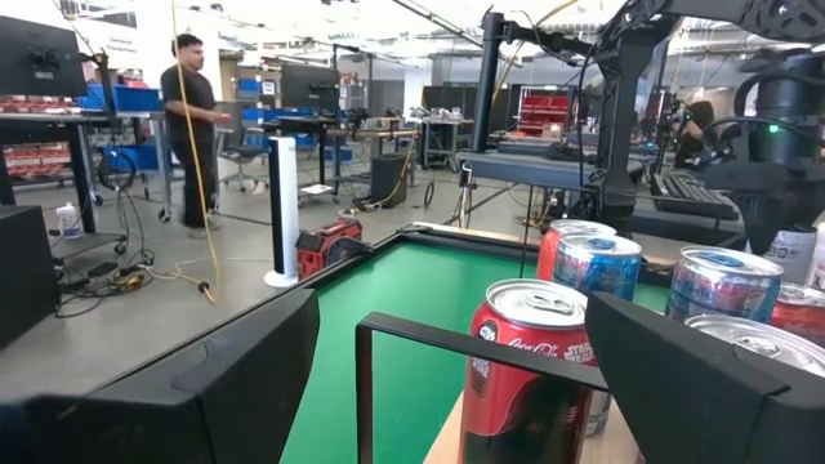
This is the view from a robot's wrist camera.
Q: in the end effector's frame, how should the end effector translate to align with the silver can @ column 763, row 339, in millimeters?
142 to the right, 49 down

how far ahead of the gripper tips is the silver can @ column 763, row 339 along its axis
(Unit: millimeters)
58

